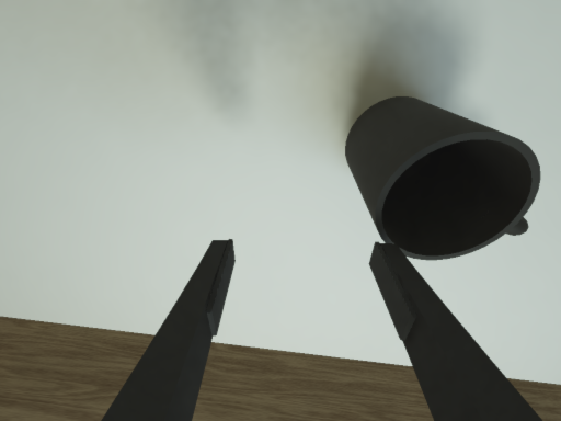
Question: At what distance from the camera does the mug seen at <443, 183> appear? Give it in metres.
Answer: Depth: 0.156 metres.

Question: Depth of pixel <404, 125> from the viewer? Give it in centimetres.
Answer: 11.6 centimetres, roughly.

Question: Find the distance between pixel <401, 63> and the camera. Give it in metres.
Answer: Its depth is about 0.149 metres.

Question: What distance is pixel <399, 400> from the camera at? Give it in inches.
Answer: Depth: 19.5 inches.

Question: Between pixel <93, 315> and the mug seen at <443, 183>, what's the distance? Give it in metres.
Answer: 0.416 metres or so.

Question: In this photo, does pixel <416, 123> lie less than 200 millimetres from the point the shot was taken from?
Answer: Yes.

